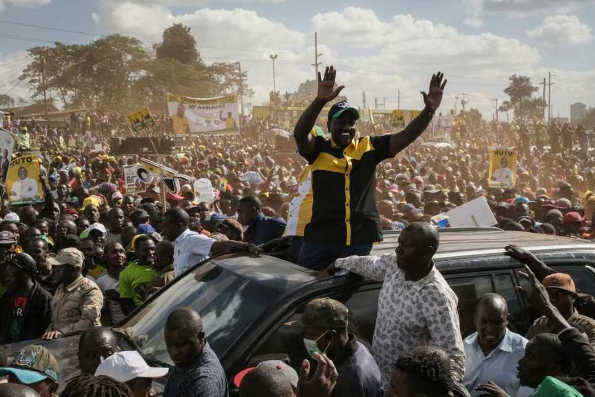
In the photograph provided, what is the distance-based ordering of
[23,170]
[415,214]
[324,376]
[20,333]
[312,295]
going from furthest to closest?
[23,170]
[415,214]
[20,333]
[312,295]
[324,376]

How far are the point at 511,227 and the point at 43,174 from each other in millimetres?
7905

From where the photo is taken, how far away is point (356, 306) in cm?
347

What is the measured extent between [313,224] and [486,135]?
39807mm

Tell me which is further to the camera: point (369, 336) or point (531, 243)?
point (531, 243)

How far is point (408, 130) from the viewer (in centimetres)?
405

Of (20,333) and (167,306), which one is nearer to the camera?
(167,306)

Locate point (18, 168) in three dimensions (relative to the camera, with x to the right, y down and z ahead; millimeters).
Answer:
(-4675, -497, 11001)

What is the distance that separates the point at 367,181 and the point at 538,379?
63.9 inches

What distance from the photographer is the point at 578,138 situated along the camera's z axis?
25.2 m

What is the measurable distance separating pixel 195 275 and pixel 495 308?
182 cm

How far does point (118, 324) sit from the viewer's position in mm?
4236

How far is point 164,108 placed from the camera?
183 ft

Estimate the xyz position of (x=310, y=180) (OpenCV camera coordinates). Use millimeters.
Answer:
(87, -118, 4289)

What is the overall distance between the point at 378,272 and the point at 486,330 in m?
0.65

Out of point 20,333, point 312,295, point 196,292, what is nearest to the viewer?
point 312,295

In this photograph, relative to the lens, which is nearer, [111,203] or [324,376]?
[324,376]

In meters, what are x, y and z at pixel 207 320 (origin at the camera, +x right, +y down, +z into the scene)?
(-0.48, 0.66, 3.53)

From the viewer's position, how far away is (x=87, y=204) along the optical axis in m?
10.3

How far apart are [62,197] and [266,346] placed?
39.3 ft

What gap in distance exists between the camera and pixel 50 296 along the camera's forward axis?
215 inches

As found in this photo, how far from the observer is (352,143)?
419 centimetres

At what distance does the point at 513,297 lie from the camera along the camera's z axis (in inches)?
152
